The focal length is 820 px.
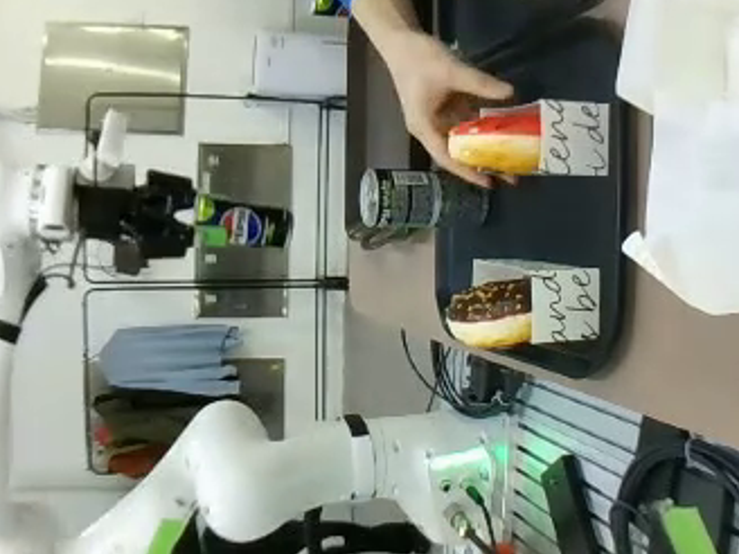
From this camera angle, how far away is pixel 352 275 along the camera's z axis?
1183mm

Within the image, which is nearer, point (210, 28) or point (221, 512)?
point (221, 512)

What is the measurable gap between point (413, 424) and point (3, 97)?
366.6cm

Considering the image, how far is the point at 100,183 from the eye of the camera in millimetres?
878

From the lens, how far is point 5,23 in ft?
12.880

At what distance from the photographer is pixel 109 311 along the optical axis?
4.065 m

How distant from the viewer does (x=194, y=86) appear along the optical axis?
164.51 inches

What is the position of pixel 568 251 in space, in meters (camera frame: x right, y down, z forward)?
(0.151, -0.020, 0.607)

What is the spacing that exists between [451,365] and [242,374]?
325.4 cm

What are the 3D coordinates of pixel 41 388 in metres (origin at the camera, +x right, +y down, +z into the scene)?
(-1.703, 0.567, 3.973)

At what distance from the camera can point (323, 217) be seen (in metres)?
4.345

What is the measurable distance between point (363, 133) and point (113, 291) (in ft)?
10.558

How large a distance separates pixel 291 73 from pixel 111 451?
85.86 inches

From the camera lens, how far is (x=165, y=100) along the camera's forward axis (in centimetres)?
414.0

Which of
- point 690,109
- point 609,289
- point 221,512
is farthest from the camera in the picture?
point 221,512

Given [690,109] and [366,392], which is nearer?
[690,109]

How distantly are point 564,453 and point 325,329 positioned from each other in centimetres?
347.6

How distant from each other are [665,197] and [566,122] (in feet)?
0.361

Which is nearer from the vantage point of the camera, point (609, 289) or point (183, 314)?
point (609, 289)

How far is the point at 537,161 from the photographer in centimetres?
55.1

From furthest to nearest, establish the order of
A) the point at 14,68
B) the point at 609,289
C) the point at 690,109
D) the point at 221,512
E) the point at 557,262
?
the point at 14,68 > the point at 221,512 > the point at 557,262 > the point at 609,289 > the point at 690,109

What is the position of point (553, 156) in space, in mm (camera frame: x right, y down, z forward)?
(123, -82, 536)

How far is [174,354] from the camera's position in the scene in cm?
412.6
